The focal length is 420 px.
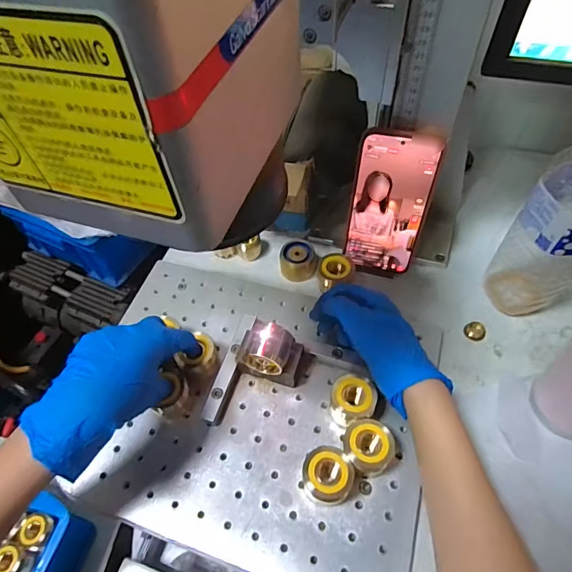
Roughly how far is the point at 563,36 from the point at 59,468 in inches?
18.93

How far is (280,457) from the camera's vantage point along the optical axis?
383mm

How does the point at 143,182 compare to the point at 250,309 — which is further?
the point at 250,309

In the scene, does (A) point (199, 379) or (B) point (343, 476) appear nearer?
(B) point (343, 476)

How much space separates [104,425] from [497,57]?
0.420 meters

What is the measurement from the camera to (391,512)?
0.355m

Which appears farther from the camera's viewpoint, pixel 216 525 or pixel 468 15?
pixel 216 525

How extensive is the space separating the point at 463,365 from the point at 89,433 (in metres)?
0.348

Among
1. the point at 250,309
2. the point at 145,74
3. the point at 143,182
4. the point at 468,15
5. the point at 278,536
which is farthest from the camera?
the point at 250,309

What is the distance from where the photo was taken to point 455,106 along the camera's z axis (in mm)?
372

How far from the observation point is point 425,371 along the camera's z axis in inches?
13.77

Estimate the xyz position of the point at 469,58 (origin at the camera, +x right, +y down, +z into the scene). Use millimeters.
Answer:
(143, -178, 340)

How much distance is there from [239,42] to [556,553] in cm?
40.5

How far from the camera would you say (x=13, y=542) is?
51.4cm

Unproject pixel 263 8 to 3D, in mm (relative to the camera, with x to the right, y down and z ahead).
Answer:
(-8, -98, 151)

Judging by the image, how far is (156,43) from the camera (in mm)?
104

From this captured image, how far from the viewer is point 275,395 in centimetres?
41.8

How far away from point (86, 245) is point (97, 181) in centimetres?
60.0

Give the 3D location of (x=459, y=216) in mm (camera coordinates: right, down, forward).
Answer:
(220, -88, 551)

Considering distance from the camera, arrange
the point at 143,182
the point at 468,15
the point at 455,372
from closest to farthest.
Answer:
the point at 143,182
the point at 468,15
the point at 455,372

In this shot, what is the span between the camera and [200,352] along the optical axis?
41.1 cm

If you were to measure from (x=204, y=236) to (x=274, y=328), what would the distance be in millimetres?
252

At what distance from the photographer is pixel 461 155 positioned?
47.6 centimetres
